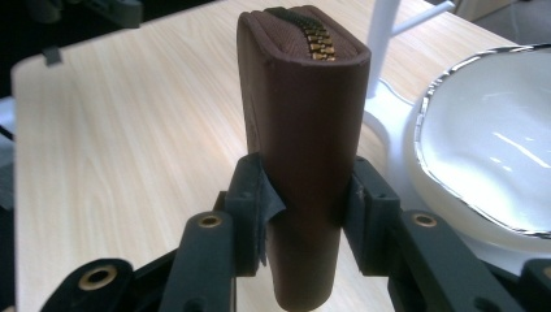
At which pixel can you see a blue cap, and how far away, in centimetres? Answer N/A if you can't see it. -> N/A
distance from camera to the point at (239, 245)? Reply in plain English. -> In camera coordinates, the point at (239, 245) has a depth of 7.5cm.
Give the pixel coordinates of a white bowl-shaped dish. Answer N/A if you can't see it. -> (494, 142)
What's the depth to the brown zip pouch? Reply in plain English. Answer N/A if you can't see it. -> The brown zip pouch is at a depth of 7.3cm.
